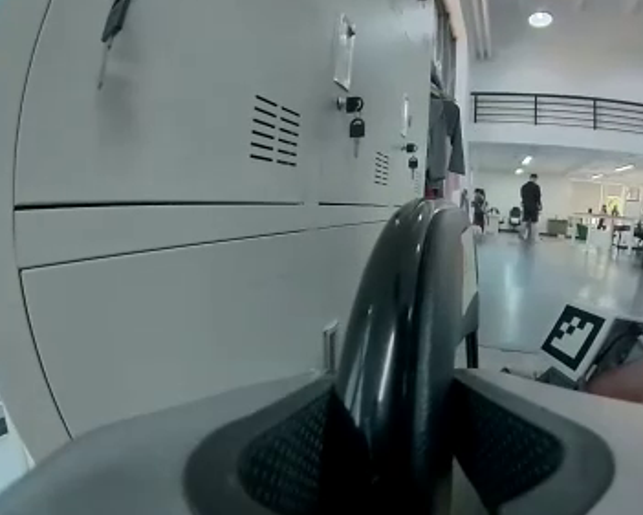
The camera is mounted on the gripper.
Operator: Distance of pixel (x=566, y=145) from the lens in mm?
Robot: 4497 mm.
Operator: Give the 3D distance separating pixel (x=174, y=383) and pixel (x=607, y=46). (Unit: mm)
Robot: 8580 mm.
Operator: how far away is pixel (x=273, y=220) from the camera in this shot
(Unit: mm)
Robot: 280 mm.
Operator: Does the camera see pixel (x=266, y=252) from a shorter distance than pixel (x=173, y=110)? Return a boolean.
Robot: False
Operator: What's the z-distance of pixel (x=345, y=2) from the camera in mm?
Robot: 300 mm.
